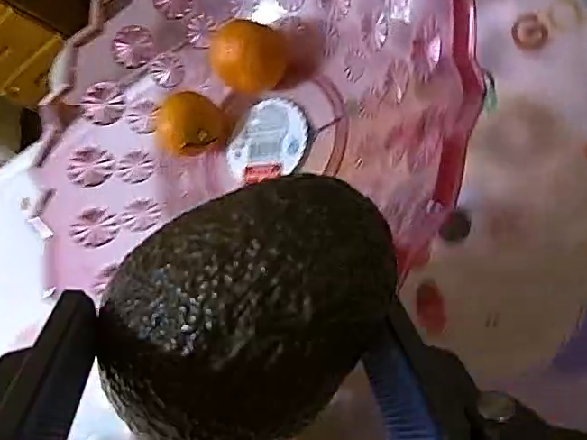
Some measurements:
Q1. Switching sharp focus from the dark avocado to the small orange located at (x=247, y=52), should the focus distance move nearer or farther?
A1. farther

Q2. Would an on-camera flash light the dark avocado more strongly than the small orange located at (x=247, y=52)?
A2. yes

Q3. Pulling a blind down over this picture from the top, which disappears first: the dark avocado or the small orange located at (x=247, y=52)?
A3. the small orange

